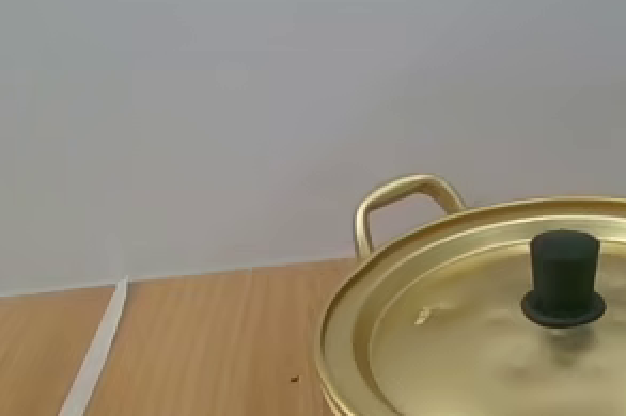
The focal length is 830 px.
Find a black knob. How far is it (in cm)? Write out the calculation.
Location: (565, 257)
Edges: (564, 231), (564, 327)
Span in the image = 327 - 231 = 96 px
True span ~ 3.2 cm
Distance from the camera = focal length * true span / span in the image = 830 * 3.2 / 96 = 27.7 cm
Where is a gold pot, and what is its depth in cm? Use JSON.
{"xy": [584, 382], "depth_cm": 25.1}
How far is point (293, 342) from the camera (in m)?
0.421
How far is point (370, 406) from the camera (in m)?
0.254
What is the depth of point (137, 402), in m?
0.391
